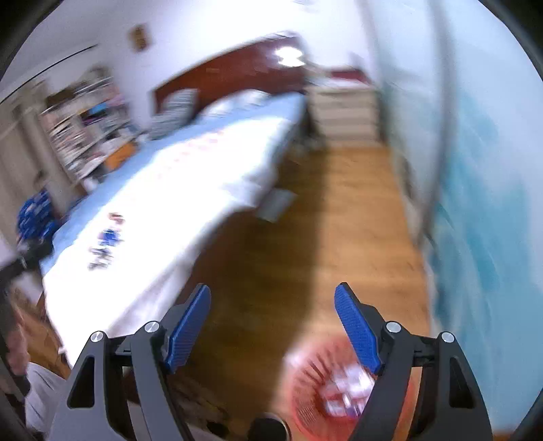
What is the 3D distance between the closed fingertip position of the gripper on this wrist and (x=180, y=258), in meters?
0.288

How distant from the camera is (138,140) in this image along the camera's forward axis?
7.704 ft

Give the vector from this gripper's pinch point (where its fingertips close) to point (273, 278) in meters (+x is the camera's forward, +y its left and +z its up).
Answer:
(0.748, -0.002, -0.164)

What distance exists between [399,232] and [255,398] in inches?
36.50

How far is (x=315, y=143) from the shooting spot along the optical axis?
1.698 m

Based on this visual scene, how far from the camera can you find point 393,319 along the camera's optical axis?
612 millimetres

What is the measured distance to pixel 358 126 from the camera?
144.5 centimetres

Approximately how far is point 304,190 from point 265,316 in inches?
31.76

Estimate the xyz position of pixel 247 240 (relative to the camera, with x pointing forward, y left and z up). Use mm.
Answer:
(1082, 127, -44)

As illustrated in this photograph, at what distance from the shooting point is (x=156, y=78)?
182.7cm

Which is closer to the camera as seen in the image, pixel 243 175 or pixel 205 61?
pixel 243 175

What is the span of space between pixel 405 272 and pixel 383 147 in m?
1.225

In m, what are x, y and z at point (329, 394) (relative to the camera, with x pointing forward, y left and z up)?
(0.453, -0.165, -0.472)

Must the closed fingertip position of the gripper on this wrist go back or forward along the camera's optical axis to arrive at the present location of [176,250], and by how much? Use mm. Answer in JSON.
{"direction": "forward", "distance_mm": 232}

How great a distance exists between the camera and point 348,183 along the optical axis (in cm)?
123.1

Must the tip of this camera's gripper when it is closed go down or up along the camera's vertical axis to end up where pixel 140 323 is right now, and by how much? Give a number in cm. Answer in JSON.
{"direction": "down", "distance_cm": 12.1}

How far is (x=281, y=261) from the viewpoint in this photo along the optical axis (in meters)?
0.933

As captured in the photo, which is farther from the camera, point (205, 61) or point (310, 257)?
point (205, 61)

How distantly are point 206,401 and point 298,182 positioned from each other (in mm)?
1310

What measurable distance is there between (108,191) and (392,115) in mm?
1952

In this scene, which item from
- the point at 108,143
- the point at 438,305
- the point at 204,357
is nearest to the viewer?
the point at 438,305

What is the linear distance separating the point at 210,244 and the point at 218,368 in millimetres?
521

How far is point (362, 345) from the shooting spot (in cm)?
7.5

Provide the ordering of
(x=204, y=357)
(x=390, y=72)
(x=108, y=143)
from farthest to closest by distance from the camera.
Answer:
1. (x=108, y=143)
2. (x=390, y=72)
3. (x=204, y=357)

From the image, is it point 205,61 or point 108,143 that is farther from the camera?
point 108,143

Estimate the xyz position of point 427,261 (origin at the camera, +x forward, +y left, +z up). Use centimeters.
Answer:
(69.2, -64.2, -12.6)

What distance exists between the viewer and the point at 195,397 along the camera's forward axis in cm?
55.1
